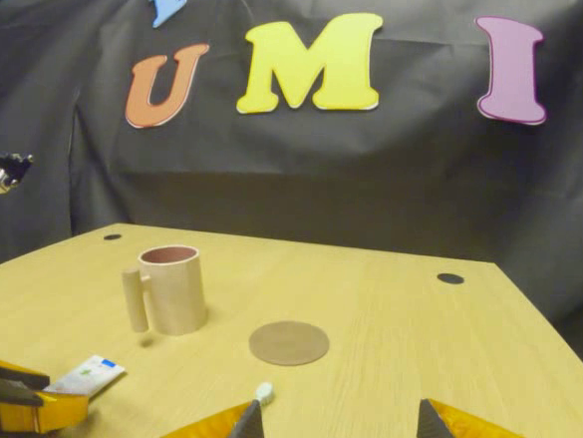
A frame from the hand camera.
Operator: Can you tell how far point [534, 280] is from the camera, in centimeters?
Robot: about 57 centimeters
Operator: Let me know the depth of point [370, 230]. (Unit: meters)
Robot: about 0.74 meters
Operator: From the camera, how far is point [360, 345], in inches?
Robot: about 13 inches
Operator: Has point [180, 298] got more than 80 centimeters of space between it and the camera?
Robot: no
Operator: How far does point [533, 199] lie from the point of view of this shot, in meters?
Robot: about 0.56 meters
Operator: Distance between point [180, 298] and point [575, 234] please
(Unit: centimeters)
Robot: about 79 centimeters
